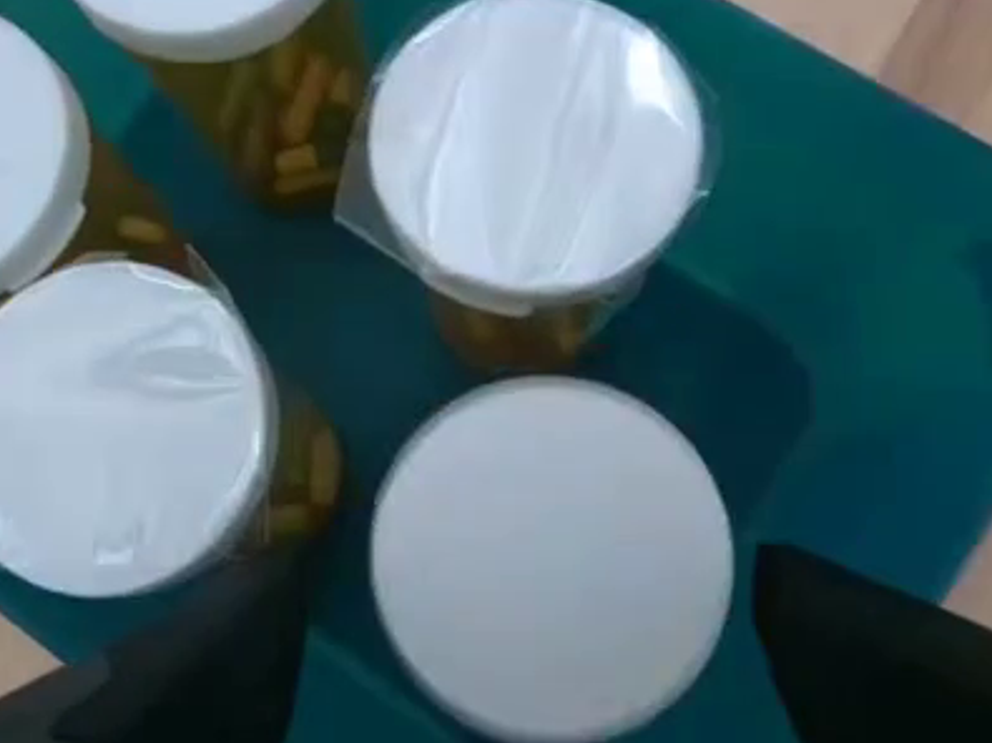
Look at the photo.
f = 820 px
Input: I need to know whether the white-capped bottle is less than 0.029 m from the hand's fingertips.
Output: yes
